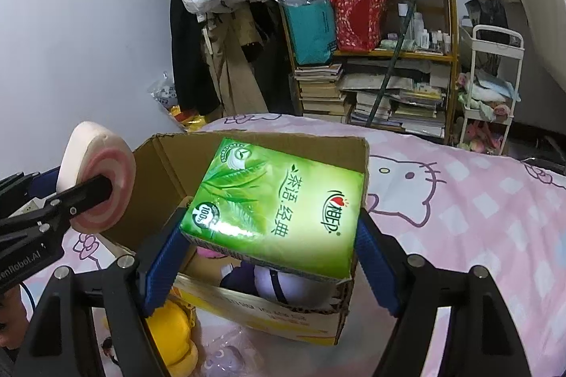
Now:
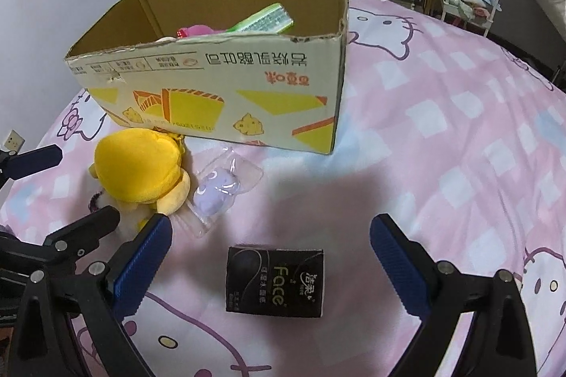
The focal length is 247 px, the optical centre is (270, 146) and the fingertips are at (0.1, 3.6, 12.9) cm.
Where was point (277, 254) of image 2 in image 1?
out of view
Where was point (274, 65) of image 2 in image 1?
[275, 314]
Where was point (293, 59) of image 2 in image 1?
[293, 317]
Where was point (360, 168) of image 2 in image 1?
[361, 358]
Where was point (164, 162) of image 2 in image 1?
[174, 342]
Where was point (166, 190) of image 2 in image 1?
[175, 361]
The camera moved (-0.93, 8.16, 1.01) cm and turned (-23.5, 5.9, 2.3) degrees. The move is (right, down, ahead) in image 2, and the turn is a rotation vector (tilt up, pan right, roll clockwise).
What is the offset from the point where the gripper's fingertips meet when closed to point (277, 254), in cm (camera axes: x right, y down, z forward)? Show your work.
Same point in image 1: out of view, so can't triangulate
Depth ≈ 14.7 cm
Right of the camera ≈ 0.4 cm
Down from the camera ≈ 6.9 cm
Offset = (right, down, depth) − fingertips = (0.4, 6.9, 14.7) − (0.1, 3.6, 12.9) = (0.3, 3.3, 1.8) cm
Between the fingers? no
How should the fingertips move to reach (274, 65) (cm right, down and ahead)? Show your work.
Same point in image 1: (275, 314)
Lens distortion: too large to triangulate
Depth ≈ 12.5 cm
Right of the camera = (x − centre x) × depth / focal length = (274 − 270) × 12.5 / 247 = 0.2 cm
Down from the camera = (y − centre y) × depth / focal length = (65 − 146) × 12.5 / 247 = -4.1 cm
Offset = (right, down, depth) − fingertips = (0.2, -4.1, 12.5) − (0.1, 3.6, 12.9) = (0.1, -7.7, -0.4) cm
Between the fingers? no
